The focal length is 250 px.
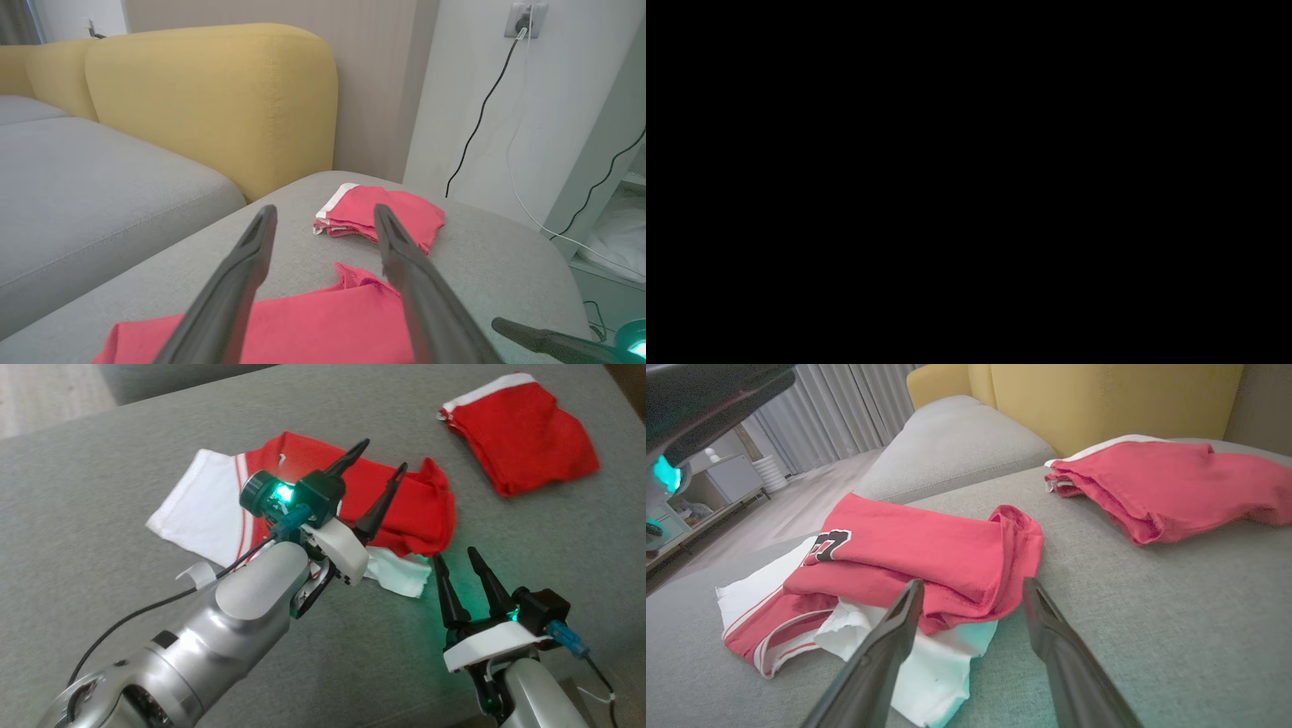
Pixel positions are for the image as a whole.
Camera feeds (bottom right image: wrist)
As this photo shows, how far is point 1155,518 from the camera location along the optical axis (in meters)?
0.17

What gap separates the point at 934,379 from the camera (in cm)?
235.9

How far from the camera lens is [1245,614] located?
0.13 meters

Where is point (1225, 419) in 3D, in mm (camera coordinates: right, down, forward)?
(521, -301, 472)

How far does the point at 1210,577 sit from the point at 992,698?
156mm

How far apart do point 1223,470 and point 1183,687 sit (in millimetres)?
188

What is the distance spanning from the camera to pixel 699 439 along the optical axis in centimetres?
11.8

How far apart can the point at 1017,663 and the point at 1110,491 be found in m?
0.15

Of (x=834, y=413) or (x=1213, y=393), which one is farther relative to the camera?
(x=834, y=413)

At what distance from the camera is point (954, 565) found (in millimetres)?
164

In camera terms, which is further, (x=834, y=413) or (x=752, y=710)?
(x=834, y=413)

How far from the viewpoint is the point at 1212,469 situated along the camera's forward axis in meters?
0.20

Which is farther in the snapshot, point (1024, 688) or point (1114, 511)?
point (1114, 511)

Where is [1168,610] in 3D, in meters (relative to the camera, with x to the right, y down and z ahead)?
(0.118, 0.026, 0.145)

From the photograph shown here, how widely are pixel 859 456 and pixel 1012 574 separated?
3.63 m

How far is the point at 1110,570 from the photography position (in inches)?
6.92

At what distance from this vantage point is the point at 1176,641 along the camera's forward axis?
0.430 feet
